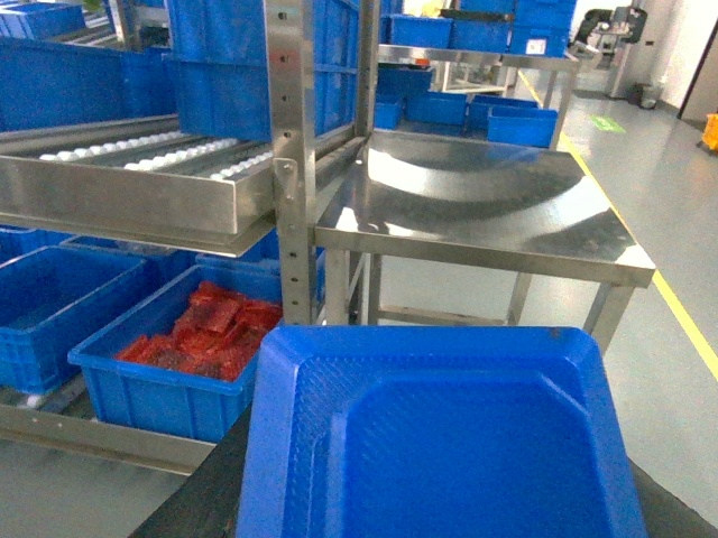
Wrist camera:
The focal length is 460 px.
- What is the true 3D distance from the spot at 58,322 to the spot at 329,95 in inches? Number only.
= 31.6
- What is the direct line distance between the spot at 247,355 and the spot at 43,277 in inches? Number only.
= 28.9
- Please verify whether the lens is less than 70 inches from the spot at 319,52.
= yes
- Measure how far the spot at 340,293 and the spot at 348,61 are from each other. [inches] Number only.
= 28.6
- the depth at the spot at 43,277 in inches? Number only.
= 50.9
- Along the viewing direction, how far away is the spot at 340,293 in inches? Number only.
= 32.8
